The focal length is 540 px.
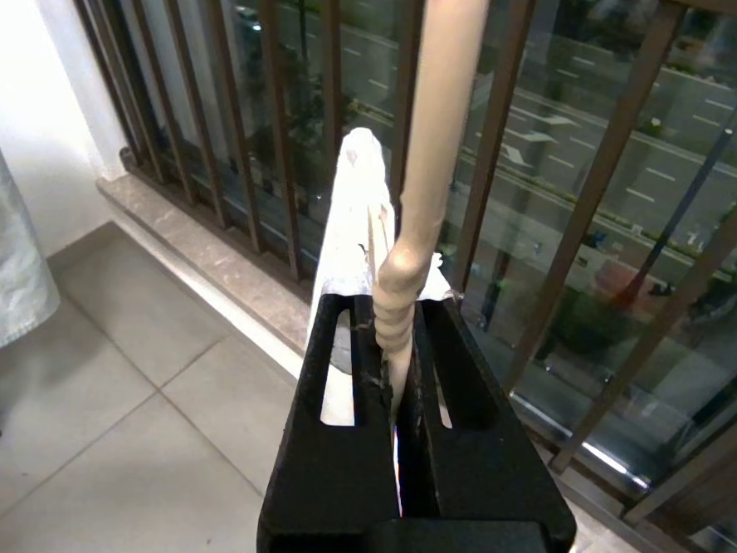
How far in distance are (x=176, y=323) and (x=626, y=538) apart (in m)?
1.227

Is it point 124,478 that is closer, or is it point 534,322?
point 534,322

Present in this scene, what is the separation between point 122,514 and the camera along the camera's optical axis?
1219mm

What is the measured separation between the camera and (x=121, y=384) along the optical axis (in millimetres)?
1442

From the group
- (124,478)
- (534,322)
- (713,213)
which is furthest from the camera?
(124,478)

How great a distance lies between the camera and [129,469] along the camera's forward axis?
4.223ft

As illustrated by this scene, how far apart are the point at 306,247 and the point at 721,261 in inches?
30.48

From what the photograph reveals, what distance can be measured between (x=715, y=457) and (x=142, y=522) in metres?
1.133

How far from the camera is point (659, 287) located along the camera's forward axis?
0.634 m

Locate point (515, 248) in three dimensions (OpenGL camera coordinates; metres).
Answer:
(0.199, 0.037, -0.754)

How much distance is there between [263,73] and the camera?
89.4 cm

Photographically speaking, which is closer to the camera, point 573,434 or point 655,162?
point 655,162

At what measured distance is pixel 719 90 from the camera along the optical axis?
47.7 centimetres

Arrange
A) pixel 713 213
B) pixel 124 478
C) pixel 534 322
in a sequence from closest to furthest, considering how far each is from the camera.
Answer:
pixel 713 213, pixel 534 322, pixel 124 478

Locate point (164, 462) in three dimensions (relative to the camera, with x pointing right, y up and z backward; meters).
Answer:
(-0.504, -0.459, -1.293)

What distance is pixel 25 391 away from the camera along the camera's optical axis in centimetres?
144.5

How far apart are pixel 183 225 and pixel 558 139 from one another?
1095 millimetres

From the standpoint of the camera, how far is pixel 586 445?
897mm

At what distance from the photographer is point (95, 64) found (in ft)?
4.353

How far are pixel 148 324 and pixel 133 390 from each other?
0.219m

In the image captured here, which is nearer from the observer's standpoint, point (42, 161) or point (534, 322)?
point (534, 322)

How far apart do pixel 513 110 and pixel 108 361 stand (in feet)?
4.342

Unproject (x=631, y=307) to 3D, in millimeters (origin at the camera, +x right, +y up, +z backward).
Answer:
(318, -39, -679)
